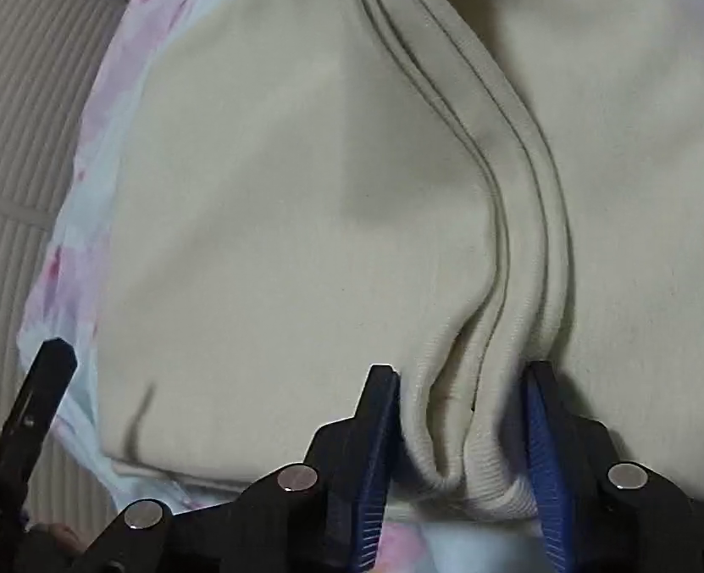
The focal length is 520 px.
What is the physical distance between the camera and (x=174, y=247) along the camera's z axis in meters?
0.224

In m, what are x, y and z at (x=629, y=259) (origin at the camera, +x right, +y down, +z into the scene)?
(0.063, -0.005, 0.107)

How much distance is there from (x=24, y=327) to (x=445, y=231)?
0.925 meters

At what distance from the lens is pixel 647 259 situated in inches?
4.10

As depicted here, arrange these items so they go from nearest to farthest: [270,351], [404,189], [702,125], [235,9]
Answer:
[702,125], [404,189], [270,351], [235,9]

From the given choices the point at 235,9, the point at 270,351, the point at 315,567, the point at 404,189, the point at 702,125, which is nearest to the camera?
the point at 315,567

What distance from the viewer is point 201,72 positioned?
0.244 metres

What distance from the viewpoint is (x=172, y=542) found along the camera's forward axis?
0.072 meters

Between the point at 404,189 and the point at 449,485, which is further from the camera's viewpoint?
the point at 404,189

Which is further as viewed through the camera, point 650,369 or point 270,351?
point 270,351

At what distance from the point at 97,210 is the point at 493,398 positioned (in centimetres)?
71.7

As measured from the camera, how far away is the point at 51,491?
1208 mm

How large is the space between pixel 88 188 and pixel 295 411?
731 mm

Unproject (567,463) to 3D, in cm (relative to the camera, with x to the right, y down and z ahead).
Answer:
(3.5, 3.1, 7.9)

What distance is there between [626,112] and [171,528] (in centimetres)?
13.3

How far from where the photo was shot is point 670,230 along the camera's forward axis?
101 mm

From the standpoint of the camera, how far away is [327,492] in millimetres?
81

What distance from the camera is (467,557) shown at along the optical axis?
0.147 m

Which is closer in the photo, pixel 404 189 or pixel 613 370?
pixel 613 370

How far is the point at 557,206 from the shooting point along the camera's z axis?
119 millimetres

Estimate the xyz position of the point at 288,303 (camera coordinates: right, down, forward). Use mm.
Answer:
(-21, 6, 172)

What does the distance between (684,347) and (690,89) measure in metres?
0.064

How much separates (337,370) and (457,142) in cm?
7.3
